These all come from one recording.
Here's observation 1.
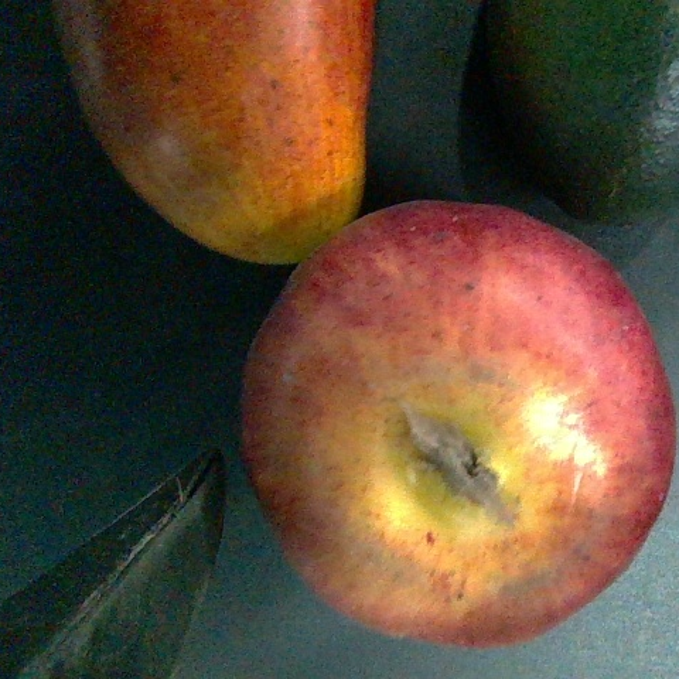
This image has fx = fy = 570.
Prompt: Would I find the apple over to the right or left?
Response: right

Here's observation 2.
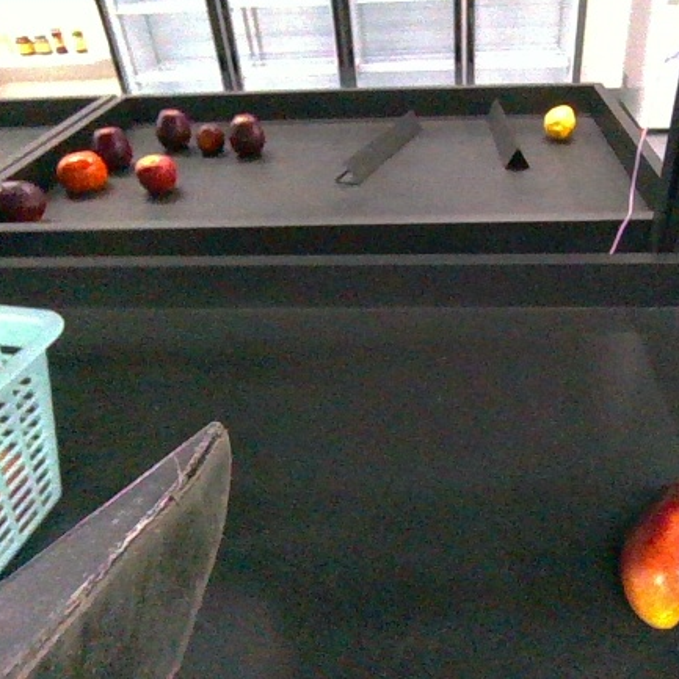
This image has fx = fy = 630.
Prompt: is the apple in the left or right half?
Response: left

